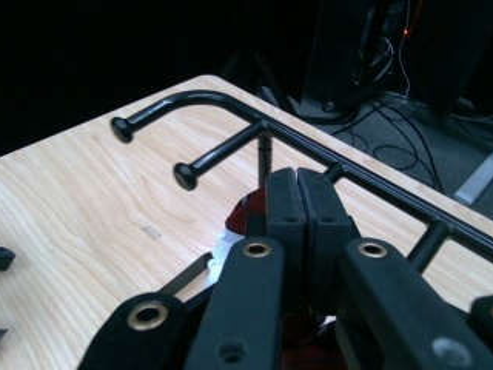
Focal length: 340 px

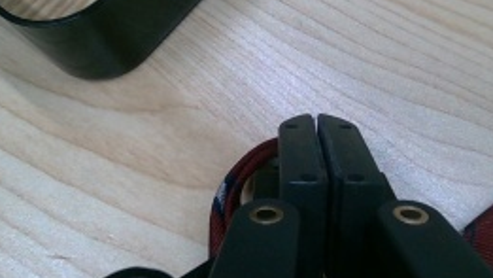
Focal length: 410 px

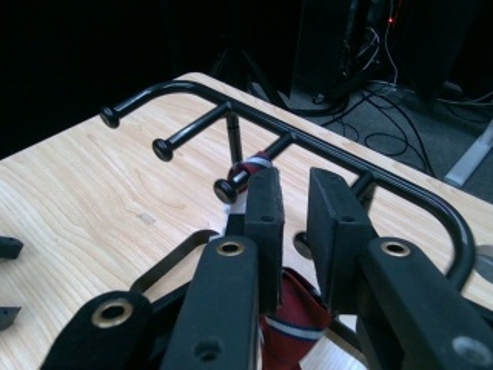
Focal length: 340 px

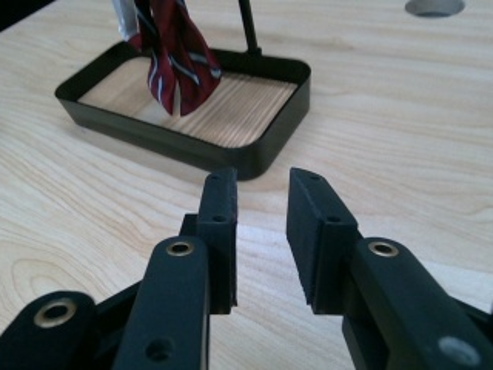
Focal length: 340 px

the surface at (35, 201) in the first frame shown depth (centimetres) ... 38.4
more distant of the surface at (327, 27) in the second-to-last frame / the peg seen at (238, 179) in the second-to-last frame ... surface at (327, 27) in the second-to-last frame
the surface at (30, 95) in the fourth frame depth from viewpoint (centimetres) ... 34.5
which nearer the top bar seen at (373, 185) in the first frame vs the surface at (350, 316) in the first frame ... surface at (350, 316) in the first frame
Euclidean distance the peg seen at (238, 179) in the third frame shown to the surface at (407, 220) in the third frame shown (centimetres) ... 28.6
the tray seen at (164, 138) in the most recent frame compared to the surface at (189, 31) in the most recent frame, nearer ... surface at (189, 31) in the most recent frame
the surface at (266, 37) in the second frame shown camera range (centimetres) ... 13.1
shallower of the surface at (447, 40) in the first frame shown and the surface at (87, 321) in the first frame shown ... surface at (87, 321) in the first frame shown
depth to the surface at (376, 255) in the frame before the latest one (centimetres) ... 6.7
